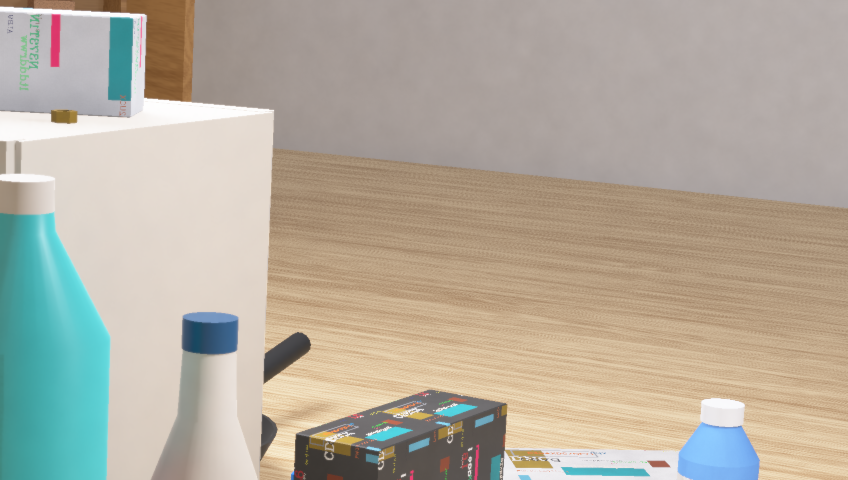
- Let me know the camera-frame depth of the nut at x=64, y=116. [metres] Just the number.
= 1.09
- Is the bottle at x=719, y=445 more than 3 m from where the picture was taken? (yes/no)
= No
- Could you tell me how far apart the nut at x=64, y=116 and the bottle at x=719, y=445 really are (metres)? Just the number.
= 0.53
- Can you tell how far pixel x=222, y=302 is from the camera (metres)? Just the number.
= 1.20
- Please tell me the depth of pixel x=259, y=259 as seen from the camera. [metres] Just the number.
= 1.24
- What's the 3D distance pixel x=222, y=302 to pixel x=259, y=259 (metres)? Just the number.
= 0.05
